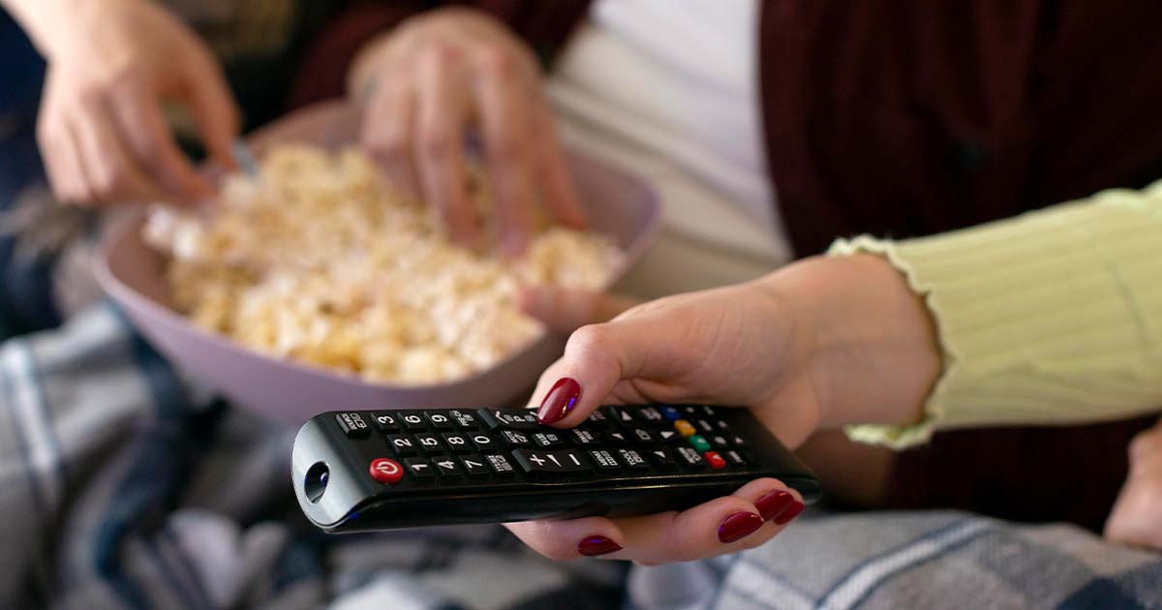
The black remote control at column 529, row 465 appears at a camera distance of 45.2 centimetres.
